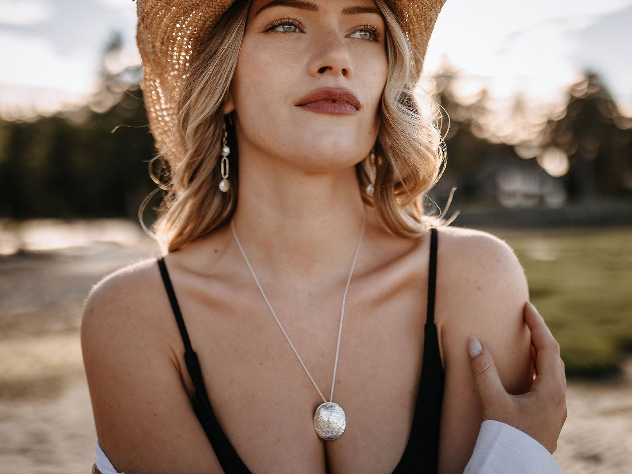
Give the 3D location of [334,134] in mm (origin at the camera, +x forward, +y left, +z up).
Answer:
(1934, -63, 349)

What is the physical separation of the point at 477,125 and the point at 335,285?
180 ft

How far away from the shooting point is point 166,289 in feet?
6.95

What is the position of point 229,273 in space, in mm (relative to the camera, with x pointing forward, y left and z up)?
(2248, 343, -146)

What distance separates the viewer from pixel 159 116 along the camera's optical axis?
2.64 meters

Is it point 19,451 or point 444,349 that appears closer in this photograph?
point 444,349

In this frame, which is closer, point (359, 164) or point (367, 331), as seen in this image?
point (367, 331)

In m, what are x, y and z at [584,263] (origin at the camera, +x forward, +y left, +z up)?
(14.91, -7.01, -0.68)

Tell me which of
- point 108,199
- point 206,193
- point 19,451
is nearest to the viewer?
point 206,193

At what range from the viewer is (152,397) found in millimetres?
1885

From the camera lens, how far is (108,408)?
1.92 m

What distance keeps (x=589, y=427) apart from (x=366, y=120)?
431cm

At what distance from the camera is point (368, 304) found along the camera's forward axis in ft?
6.93

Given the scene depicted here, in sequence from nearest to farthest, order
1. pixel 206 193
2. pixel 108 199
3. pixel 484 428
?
pixel 484 428 → pixel 206 193 → pixel 108 199

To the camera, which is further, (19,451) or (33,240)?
(33,240)

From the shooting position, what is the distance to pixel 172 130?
8.33 feet

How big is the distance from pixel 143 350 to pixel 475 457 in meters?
1.13

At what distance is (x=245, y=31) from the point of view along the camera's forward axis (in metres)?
2.13

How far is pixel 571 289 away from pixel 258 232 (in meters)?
9.89

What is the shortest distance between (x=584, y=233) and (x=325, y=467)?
99.2 ft

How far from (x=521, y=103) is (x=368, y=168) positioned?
57465 mm

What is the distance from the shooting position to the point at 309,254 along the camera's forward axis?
2217 millimetres

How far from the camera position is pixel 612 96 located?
49376 mm
